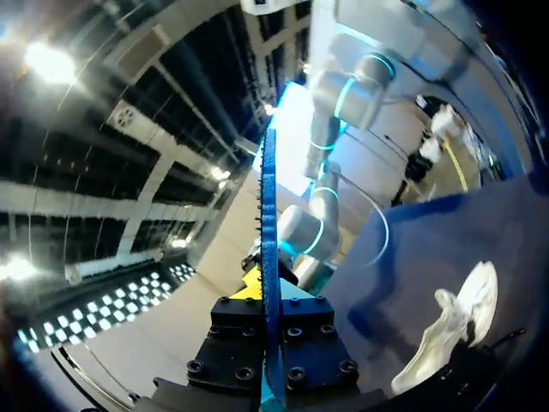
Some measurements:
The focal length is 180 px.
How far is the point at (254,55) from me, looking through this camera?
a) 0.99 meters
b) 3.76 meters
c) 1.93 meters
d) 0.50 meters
b) 3.76 meters
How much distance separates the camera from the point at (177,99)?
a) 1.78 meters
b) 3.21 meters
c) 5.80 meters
b) 3.21 meters
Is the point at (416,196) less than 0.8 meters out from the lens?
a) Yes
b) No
b) No
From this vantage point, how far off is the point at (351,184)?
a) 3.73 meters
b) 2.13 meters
b) 2.13 meters
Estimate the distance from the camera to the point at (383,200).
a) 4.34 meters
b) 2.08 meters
b) 2.08 meters
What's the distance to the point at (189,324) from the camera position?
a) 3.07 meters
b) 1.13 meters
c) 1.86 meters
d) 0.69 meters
c) 1.86 meters
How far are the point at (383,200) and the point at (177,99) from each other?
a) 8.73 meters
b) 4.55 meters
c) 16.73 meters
b) 4.55 meters
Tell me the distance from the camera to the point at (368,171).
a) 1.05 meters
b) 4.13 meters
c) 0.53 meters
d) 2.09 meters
d) 2.09 meters
